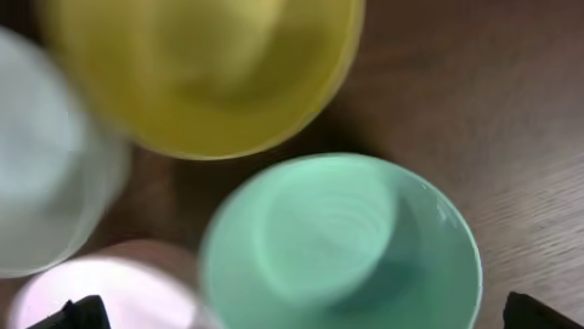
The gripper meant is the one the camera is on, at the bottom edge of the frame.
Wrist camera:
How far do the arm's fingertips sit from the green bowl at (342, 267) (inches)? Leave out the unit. 5.0
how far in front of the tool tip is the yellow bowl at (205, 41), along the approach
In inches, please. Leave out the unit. 5.2
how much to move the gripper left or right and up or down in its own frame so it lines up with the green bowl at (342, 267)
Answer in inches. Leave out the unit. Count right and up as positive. (1.0, -2.6)
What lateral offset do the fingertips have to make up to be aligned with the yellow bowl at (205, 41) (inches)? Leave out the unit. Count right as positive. -1.8
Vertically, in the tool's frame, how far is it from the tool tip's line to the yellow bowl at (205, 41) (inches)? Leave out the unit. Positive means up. 1.9
